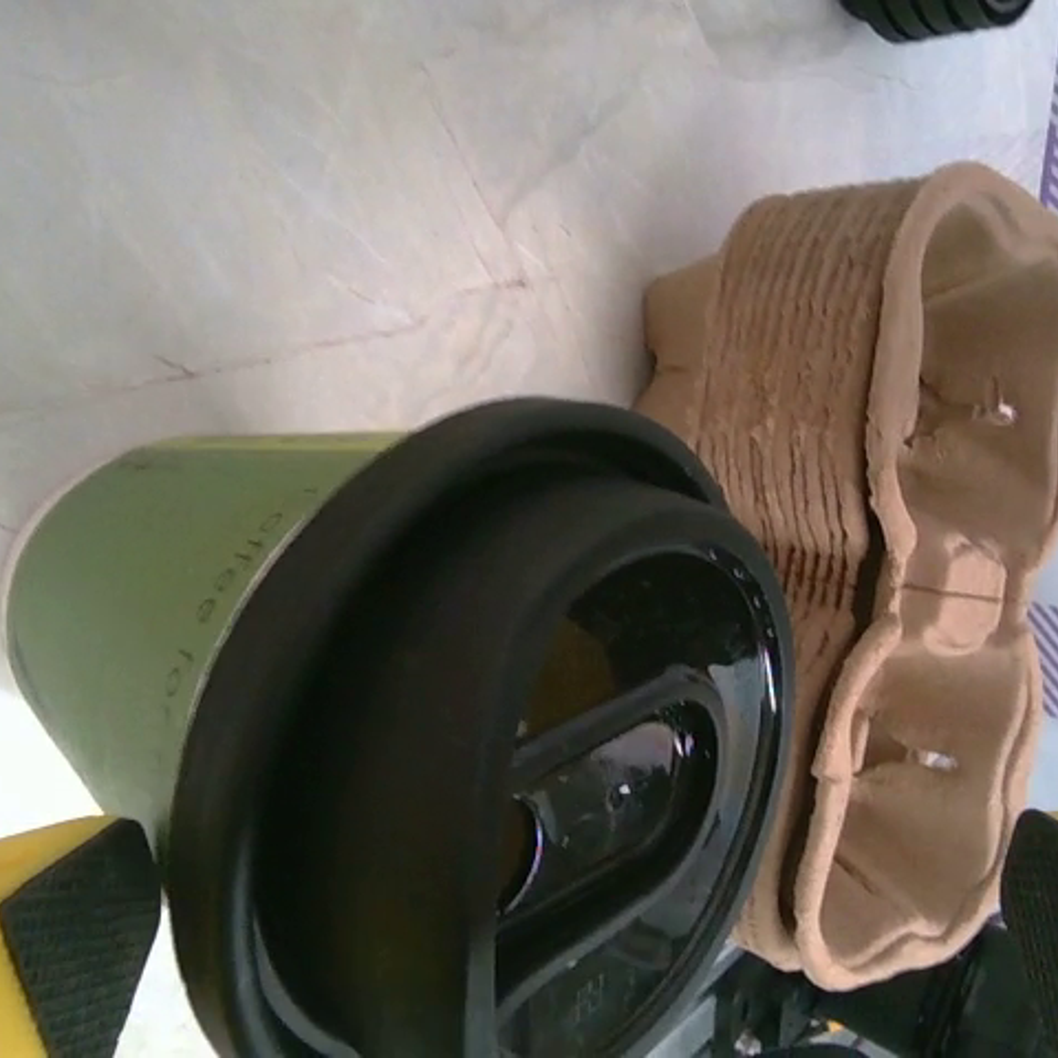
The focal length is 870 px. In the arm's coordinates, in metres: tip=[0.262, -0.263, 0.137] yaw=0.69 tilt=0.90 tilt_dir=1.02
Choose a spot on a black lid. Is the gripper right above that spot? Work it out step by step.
Black lid: at (483, 750)
Going straight down, the gripper lands at: (107, 638)
Offset right in the picture ~ -0.016 m (measured in the arm's xy plane; from this camera angle, the point appears right of the landing spot)
Offset up in the picture ~ 0.020 m (measured in the arm's xy plane; from this camera angle, the point appears below the landing spot)
Picture right, in the arm's axes = (cos(yaw), sin(yaw)) = (cos(0.69), sin(0.69)) = (0.771, 0.637)
Picture up, in the arm's axes = (-sin(yaw), cos(yaw)) = (-0.637, 0.771)
Move = offset right * picture right + offset up * picture up = -0.016 * (0.771, 0.637) + 0.020 * (-0.637, 0.771) = (-0.025, 0.005) m
New position = tip + move = (0.262, -0.263) + (-0.025, 0.005) = (0.237, -0.258) m
Distance to move = sqrt((-0.025)**2 + 0.005**2) = 0.025 m
Lined up (within 0.02 m)? 0.025 >= 0.02, so no
